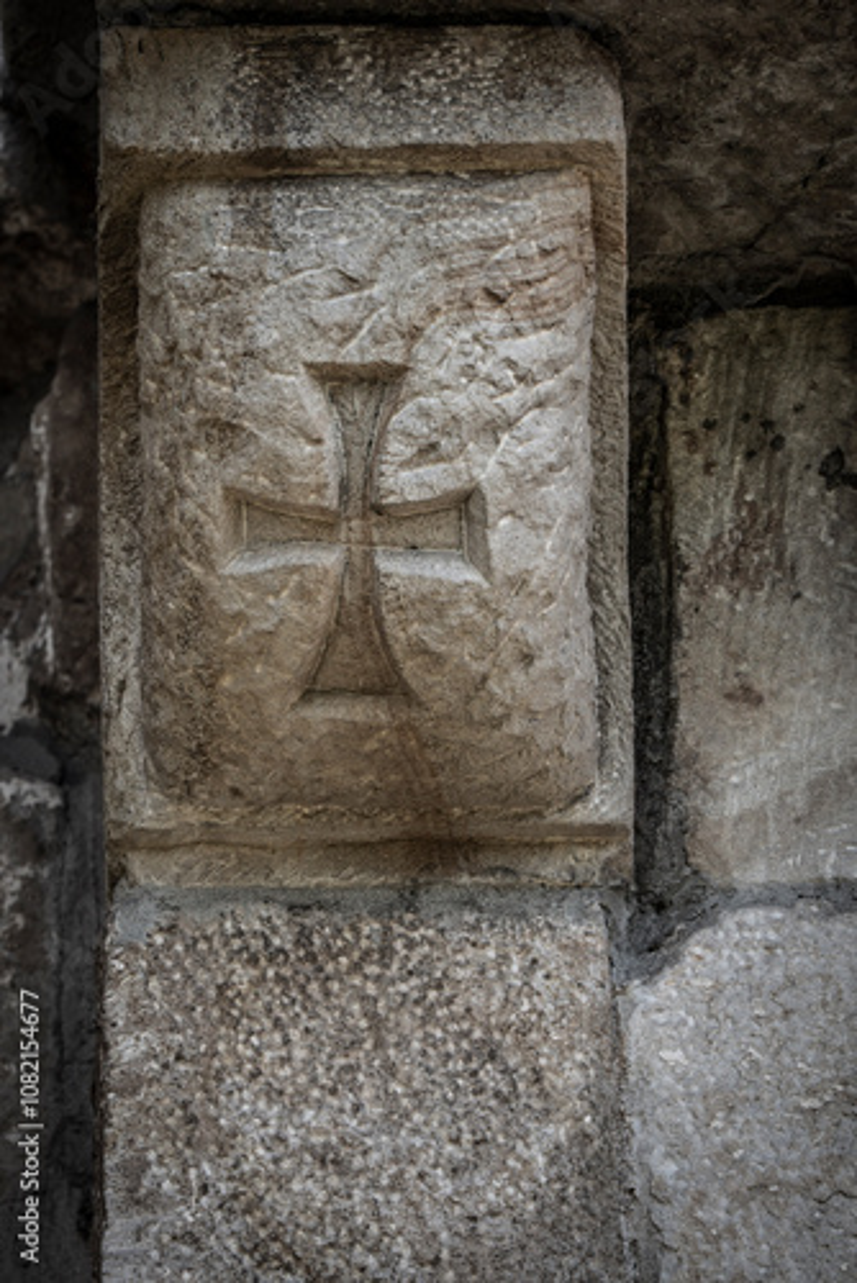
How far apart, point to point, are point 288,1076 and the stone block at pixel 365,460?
About 0.38 m
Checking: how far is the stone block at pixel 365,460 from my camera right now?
About 1.52 m
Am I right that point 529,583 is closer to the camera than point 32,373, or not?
Yes
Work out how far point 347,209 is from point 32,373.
About 0.47 m
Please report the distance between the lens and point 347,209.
About 1.52 m
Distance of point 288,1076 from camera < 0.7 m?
No
